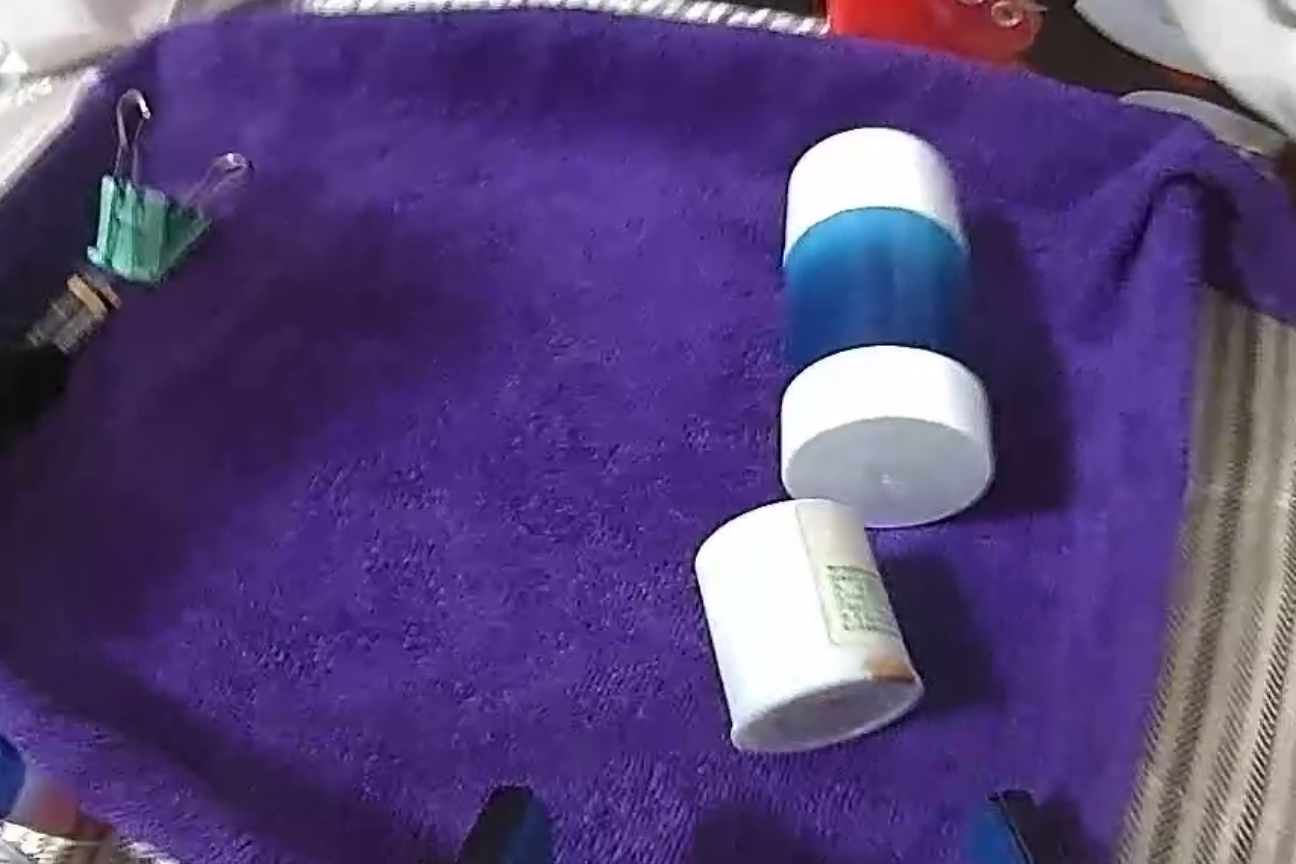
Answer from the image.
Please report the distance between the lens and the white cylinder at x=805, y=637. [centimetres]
The camera is 13.4 cm from the white cylinder at x=805, y=637.

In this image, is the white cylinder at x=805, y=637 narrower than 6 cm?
Yes.

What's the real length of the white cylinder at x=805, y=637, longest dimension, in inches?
I'd put the white cylinder at x=805, y=637 at 1.5 in.

